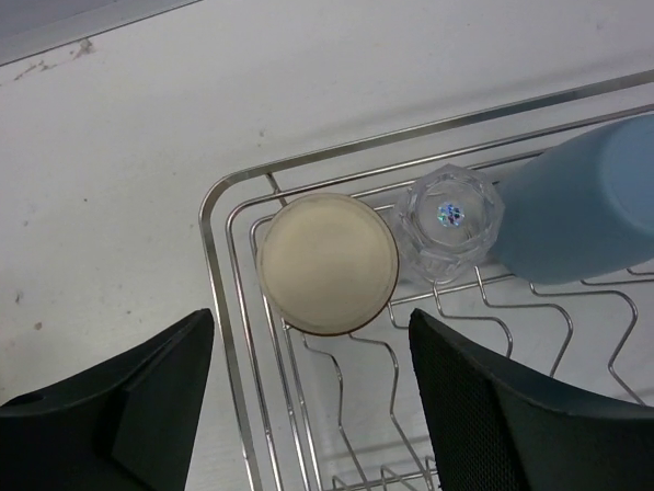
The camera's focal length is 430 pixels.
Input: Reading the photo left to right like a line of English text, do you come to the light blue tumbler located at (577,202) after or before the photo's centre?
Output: After
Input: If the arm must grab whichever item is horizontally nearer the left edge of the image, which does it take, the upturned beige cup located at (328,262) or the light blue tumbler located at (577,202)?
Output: The upturned beige cup
